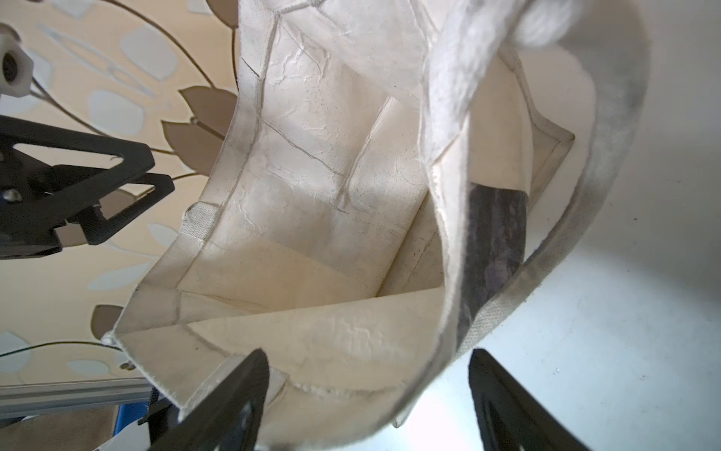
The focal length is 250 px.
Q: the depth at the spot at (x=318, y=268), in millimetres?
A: about 348mm
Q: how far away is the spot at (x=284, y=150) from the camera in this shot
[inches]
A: about 11.9in
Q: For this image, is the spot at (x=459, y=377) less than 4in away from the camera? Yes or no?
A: no
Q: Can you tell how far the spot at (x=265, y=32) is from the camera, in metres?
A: about 0.204m
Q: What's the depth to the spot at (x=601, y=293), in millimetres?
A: about 223mm
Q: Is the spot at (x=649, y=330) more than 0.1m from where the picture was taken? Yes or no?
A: yes
